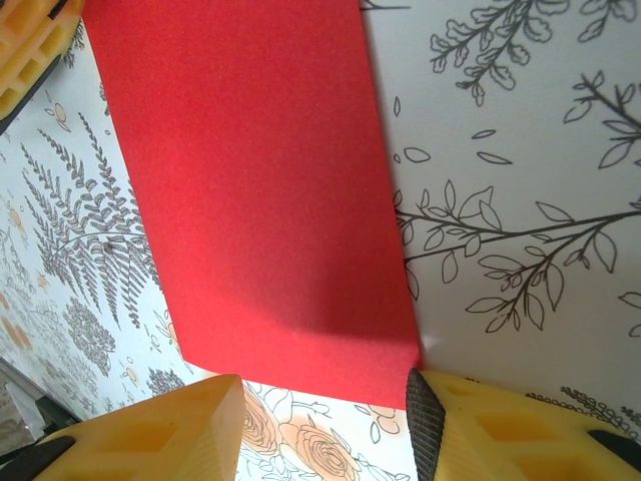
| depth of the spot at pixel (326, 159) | 0.087 m |
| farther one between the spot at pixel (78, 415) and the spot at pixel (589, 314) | the spot at pixel (78, 415) |
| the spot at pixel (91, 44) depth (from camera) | 0.123 m |
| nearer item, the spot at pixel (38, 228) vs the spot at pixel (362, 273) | the spot at pixel (362, 273) |
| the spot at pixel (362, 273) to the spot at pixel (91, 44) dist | 0.112 m |
